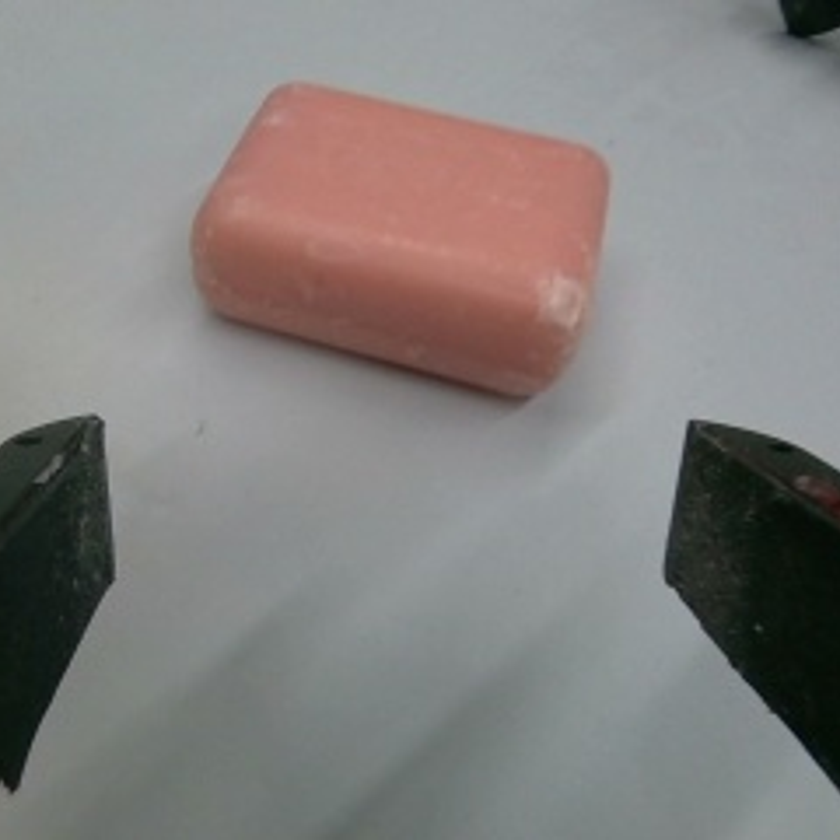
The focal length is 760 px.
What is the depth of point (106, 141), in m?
0.196
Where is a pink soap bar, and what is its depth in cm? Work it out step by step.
Position in the image: (400, 225)
Edge pixels: (212, 192), (594, 281)
Size in pixels = √((594 − 212)² + (281 − 192)²) = 392 px
Physical size ≈ 7.3 cm
Distance from the camera = focal length × physical size ÷ size in pixels = 760 × 7.3 ÷ 392 = 14.2 cm
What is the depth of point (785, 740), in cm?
12.3
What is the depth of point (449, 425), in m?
0.153
